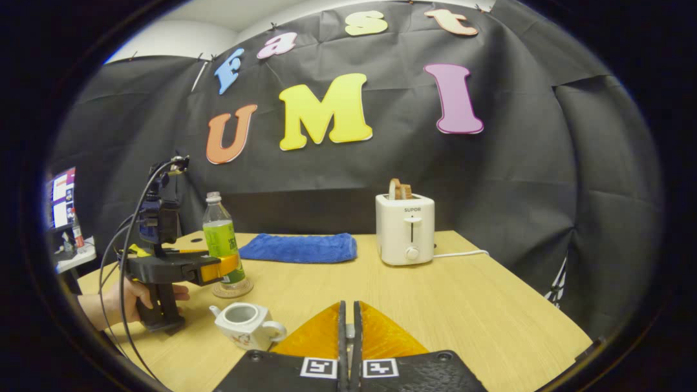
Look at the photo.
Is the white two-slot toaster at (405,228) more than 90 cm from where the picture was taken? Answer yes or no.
no

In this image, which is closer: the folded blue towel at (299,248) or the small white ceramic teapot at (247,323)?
the small white ceramic teapot

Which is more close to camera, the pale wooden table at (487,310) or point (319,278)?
the pale wooden table at (487,310)

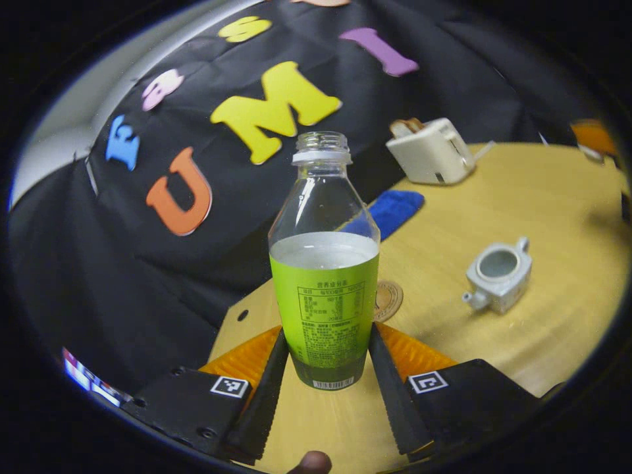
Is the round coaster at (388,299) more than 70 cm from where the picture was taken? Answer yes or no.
no

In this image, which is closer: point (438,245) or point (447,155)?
point (438,245)

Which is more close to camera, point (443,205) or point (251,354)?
point (251,354)

